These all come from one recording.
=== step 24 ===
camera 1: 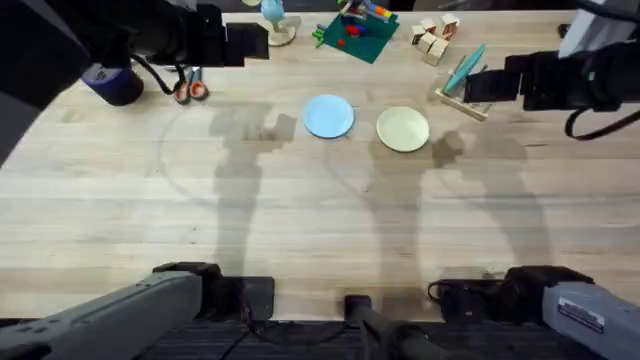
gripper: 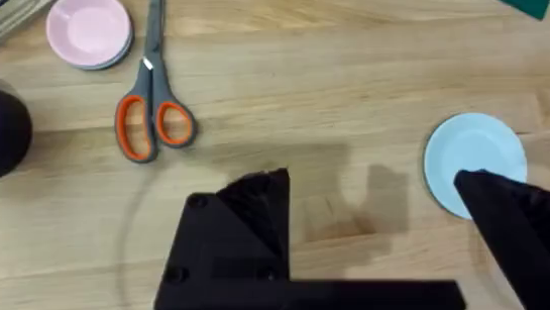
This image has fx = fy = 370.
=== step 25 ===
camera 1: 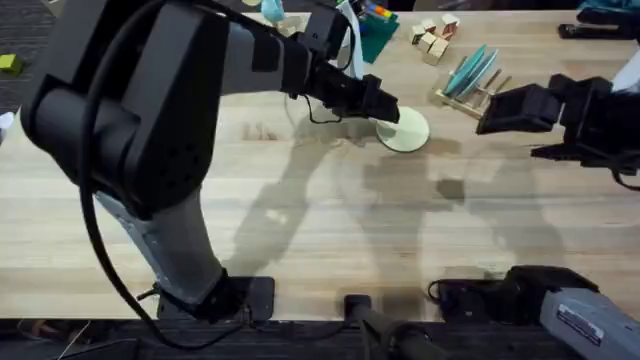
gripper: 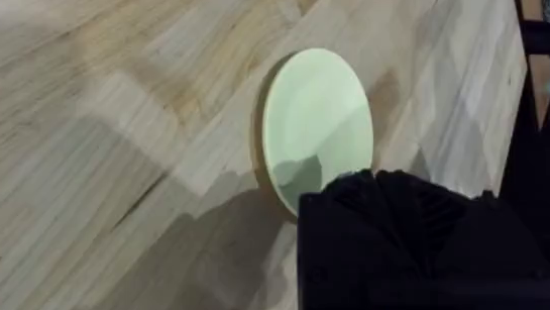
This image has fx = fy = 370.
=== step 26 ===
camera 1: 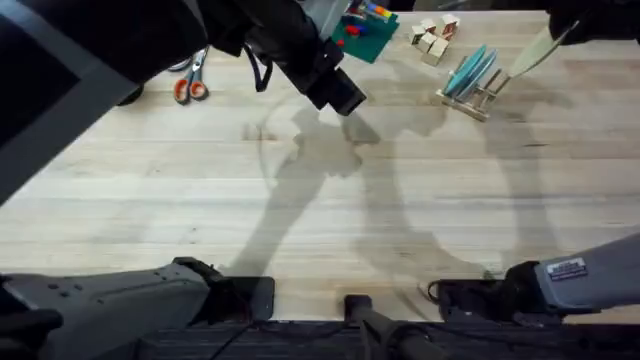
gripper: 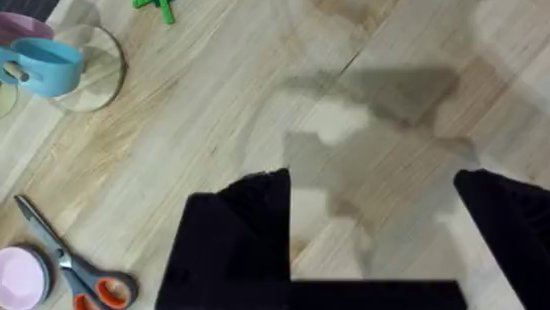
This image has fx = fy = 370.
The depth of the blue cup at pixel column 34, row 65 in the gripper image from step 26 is 319 mm.
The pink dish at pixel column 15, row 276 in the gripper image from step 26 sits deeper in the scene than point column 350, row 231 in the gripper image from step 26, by 79 mm.
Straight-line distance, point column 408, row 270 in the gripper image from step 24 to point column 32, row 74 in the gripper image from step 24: 436 mm.
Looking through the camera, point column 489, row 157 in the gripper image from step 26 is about 354 mm away.
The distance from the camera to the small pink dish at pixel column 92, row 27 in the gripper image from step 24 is 381 mm.
